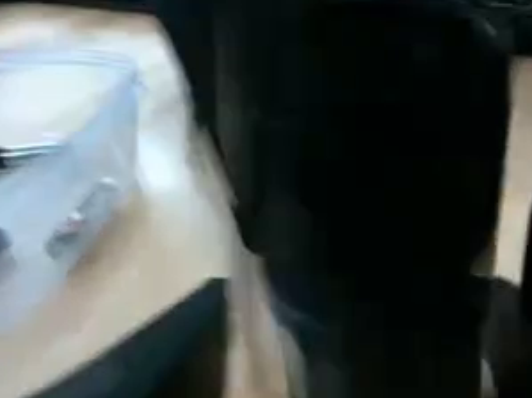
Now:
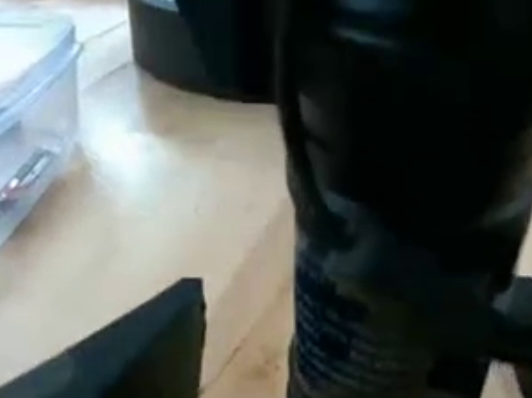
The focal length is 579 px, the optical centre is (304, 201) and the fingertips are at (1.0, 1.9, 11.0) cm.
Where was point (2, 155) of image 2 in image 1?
[65, 189]
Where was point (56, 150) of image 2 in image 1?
[115, 183]
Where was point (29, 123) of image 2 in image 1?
[90, 158]
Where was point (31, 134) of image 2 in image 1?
[91, 168]
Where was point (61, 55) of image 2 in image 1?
[124, 94]
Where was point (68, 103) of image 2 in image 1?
[128, 138]
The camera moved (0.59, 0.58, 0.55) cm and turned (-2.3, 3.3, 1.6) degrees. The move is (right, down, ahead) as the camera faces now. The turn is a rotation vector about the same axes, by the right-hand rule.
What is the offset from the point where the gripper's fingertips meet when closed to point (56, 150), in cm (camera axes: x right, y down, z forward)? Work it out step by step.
Match in image 1: (115, 183)
Lens distortion: small
Without the rotation = (115, 183) rotated by (2.3, -3.3, -1.6) degrees = (76, 165)
Shift in x = 76 - 56 = 20 px
Pixels from centre = 76 - 304 = -228 px
Depth = (focal length × move right - pixels from centre × move ahead) / shift = (579 × 0.59 - (-228) × 0.55) / 20 = (341.61 - (-125.4)) / 20 = 467.01 / 20 = 23.4 cm
Right of the camera = (x - centre x) × depth / focal length = (56 - 304) × 23.4 / 579 = -10.0 cm
Down from the camera = (y - centre y) × depth / focal length = (150 - 201) × 23.4 / 579 = -2.1 cm
Offset = (right, down, depth) - fingertips = (-10.0, -2.1, 23.4) - (1.0, 1.9, 11.0) = (-11.0, -4.0, 12.4) cm
Between the fingers? no
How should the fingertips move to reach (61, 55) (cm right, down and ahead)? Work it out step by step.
Match in image 1: (124, 94)
Lens distortion: small
Without the rotation = (124, 94) rotated by (2.3, -3.3, -1.6) degrees = (82, 73)
Shift in x = 82 - 61 = 21 px
Pixels from centre = 82 - 304 = -222 px
Depth = (focal length × move right - pixels from centre × move ahead) / shift = (579 × 0.59 - (-222) × 0.55) / 21 = (341.61 - (-122.1)) / 21 = 463.71 / 21 = 22.1 cm
Right of the camera = (x - centre x) × depth / focal length = (61 - 304) × 22.1 / 579 = -9.3 cm
Down from the camera = (y - centre y) × depth / focal length = (55 - 201) × 22.1 / 579 = -5.6 cm
Offset = (right, down, depth) - fingertips = (-9.3, -5.6, 22.1) - (1.0, 1.9, 11.0) = (-10.3, -7.5, 11.1) cm
Between the fingers? no
